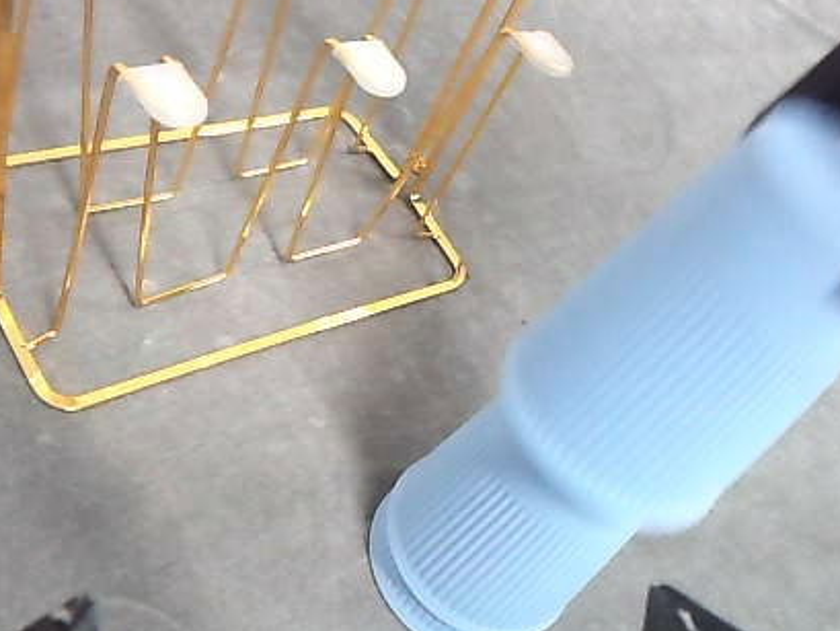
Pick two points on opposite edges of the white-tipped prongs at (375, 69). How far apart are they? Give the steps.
Physical size ≈ 2.7 cm
Endpoints: (350, 39), (398, 96)
Apparent size = √((398 − 350)² + (96 − 39)²) = 75 px
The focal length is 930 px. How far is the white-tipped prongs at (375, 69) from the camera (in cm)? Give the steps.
Depth = focal length × physical size ÷ apparent size = 930 × 2.7 ÷ 75 = 33.5 cm
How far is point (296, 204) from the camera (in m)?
0.48
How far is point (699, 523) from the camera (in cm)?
46.5
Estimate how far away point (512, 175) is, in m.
0.56
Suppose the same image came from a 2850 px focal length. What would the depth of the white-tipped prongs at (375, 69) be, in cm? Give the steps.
Depth = focal length × physical size ÷ apparent size = 2850 × 2.7 ÷ 75 = 102.6 cm
